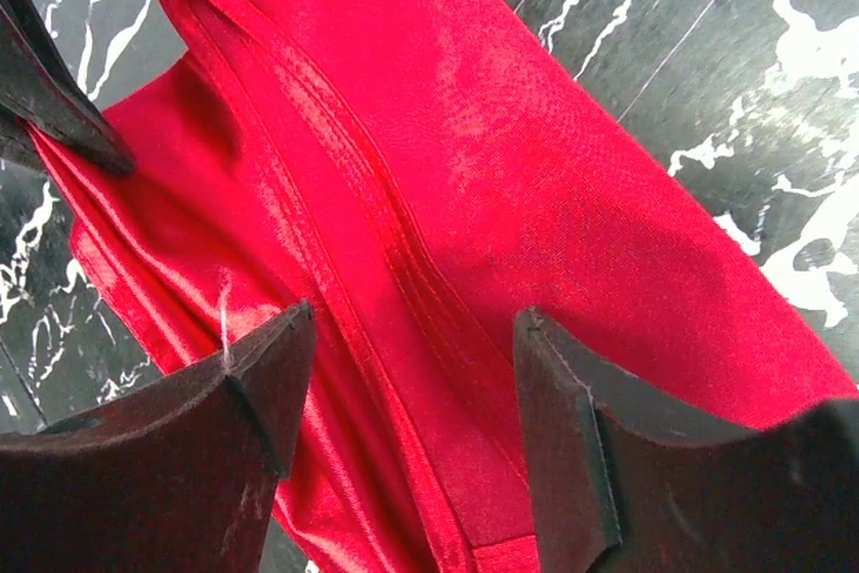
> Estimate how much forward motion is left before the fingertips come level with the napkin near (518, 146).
3.6 cm.
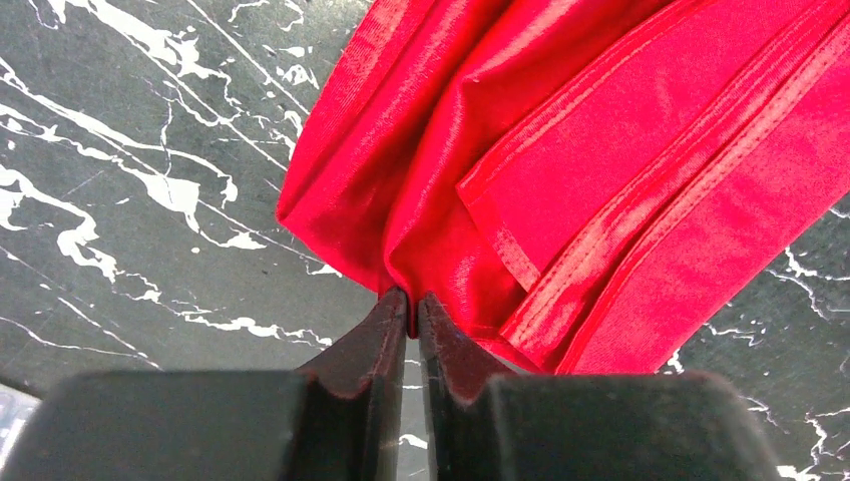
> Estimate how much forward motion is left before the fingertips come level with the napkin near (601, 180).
3.5 cm.
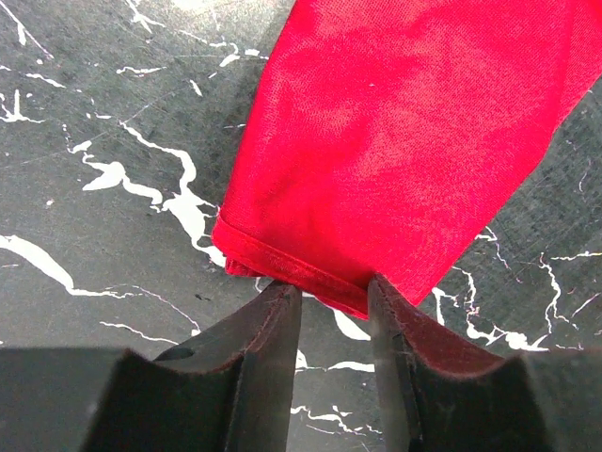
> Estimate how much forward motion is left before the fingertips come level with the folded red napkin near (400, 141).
2.2 cm.
